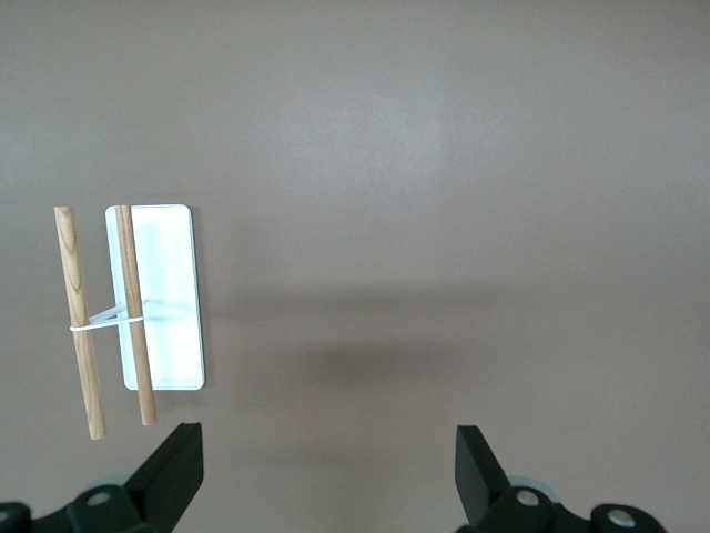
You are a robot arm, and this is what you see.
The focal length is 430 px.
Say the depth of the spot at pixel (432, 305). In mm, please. About 530 mm.
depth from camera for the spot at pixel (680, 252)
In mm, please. Its depth is about 506 mm.
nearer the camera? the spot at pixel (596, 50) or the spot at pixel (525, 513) It looks like the spot at pixel (525, 513) is nearer.
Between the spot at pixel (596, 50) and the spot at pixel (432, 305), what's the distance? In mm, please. About 343 mm.
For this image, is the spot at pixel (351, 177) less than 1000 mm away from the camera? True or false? True
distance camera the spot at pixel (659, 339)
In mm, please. Roughly 522 mm from the viewpoint.
